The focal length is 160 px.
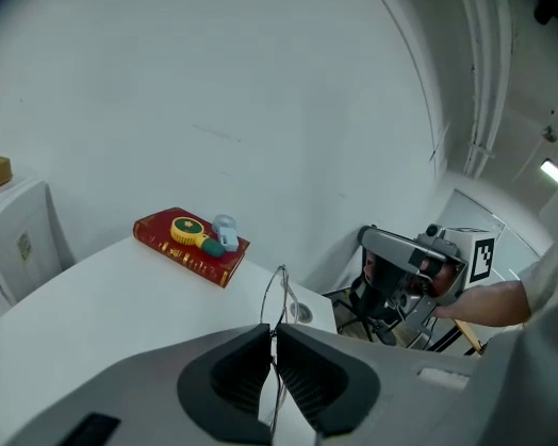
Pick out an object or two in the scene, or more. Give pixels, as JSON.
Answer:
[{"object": "glasses", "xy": [282, 269]}]

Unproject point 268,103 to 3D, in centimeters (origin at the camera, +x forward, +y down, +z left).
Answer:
(50.9, -42.3, 3.3)

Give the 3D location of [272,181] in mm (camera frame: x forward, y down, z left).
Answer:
(678, -177, 29)

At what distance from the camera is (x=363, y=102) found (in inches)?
27.13

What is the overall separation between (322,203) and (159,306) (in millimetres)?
871

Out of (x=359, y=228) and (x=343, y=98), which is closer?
(x=343, y=98)

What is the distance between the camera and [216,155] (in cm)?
51.5

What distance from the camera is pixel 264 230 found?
0.801 m

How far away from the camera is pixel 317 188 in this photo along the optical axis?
0.839m

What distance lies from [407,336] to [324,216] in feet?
8.789

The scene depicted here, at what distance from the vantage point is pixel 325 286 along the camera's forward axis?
66.12 inches

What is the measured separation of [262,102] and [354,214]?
97.7cm

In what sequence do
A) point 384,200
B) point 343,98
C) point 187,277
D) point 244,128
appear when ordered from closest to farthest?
point 187,277 < point 244,128 < point 343,98 < point 384,200

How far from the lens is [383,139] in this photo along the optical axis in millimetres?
911

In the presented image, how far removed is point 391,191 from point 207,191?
1.494 metres

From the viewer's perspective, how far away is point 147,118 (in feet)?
1.147

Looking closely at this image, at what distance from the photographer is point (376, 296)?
4.100 feet

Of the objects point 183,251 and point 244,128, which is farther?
point 244,128
